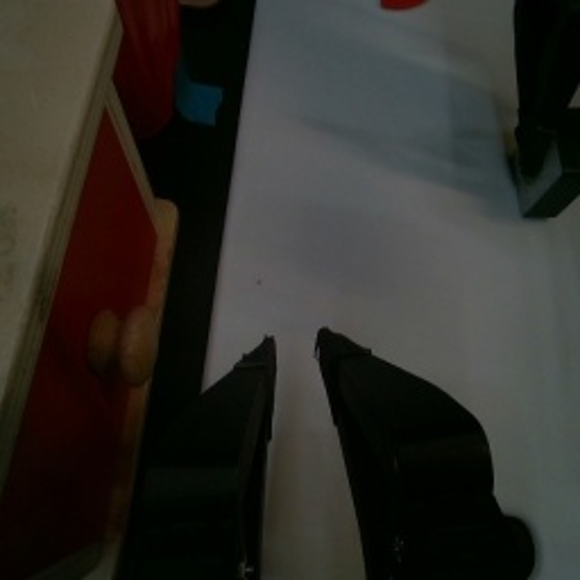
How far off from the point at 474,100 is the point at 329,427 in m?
0.195

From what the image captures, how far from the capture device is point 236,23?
9.45 inches

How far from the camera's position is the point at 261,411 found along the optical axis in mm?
103

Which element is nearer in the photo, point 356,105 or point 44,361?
point 44,361

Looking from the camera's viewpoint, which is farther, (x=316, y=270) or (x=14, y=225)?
(x=316, y=270)

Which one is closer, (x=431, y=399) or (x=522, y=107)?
(x=431, y=399)

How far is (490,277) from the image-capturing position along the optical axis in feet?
0.671

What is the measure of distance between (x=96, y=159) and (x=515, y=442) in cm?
21.5

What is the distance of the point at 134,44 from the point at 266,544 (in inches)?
7.22

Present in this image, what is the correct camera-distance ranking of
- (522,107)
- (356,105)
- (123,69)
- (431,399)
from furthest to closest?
(356,105), (522,107), (123,69), (431,399)

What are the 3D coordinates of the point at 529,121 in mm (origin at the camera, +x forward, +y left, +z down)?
(187, -129, -71)

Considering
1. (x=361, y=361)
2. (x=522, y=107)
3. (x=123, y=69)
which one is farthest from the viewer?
(x=522, y=107)

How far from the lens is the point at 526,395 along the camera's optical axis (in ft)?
0.618

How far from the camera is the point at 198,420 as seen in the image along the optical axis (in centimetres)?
8.3

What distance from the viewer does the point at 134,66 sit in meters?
0.169

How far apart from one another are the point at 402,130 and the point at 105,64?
0.180m

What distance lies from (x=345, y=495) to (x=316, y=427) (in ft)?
0.090

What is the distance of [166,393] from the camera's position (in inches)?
6.86

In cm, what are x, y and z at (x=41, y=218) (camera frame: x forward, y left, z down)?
(8.6, 6.2, -1.4)

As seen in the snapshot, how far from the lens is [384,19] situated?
0.250 m

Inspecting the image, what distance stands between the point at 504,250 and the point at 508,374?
58 mm

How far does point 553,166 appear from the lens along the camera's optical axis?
194 mm

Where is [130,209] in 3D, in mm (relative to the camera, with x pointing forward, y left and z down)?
(149, 69, -28)
